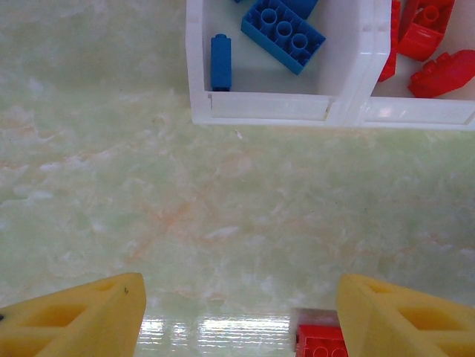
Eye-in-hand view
Query: From the camera's view, which side of the red lego located at (x=424, y=20) should I push, left or right, to slide it away from the small blue brick located at (x=221, y=72)?
Result: left
Query: If I exchange the positions of the small blue brick located at (x=221, y=72) and the red lego located at (x=424, y=20), which way does the red lego located at (x=424, y=20) travel in this photo, left or right?
Result: left
